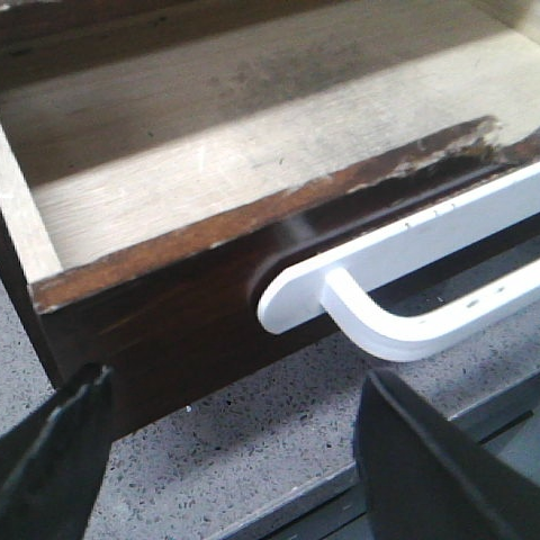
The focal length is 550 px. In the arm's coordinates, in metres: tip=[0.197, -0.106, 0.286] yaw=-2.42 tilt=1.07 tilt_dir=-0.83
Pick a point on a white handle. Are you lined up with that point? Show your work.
White handle: pixel (388, 336)
Spot straight below the gripper: (235, 503)
Error right in the picture ~ 0.041 m
Error up in the picture ~ 0.028 m
Picture right, in the arm's axes = (cos(yaw), sin(yaw)) = (cos(-2.42), sin(-2.42)) = (-0.751, -0.661)
Picture up, in the arm's axes = (-sin(yaw), cos(yaw)) = (0.661, -0.751)
Move = error right * picture right + error up * picture up = 0.041 * (-0.751, -0.661) + 0.028 * (0.661, -0.751) = (-0.012, -0.048) m
New position = tip + move = (0.197, -0.106) + (-0.012, -0.048) = (0.185, -0.154) m
Distance to move = sqrt((-0.012)**2 + (-0.048)**2) = 0.049 m
Lined up (within 0.02 m)? 0.049 >= 0.02, so no
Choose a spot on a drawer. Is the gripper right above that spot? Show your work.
Drawer: pixel (153, 154)
Spot straight below the gripper: (235, 503)
Error right in the picture ~ -0.040 m
Error up in the picture ~ 0.155 m
Picture right, in the arm's axes = (cos(yaw), sin(yaw)) = (cos(-2.42), sin(-2.42)) = (-0.751, -0.661)
Picture up, in the arm's axes = (-sin(yaw), cos(yaw)) = (0.661, -0.751)
Move = error right * picture right + error up * picture up = -0.040 * (-0.751, -0.661) + 0.155 * (0.661, -0.751) = (0.132, -0.090) m
New position = tip + move = (0.197, -0.106) + (0.132, -0.090) = (0.329, -0.196) m
Distance to move = sqrt(0.132**2 + (-0.090)**2) = 0.160 m
Lined up (within 0.02 m)? 0.160 >= 0.02, so no
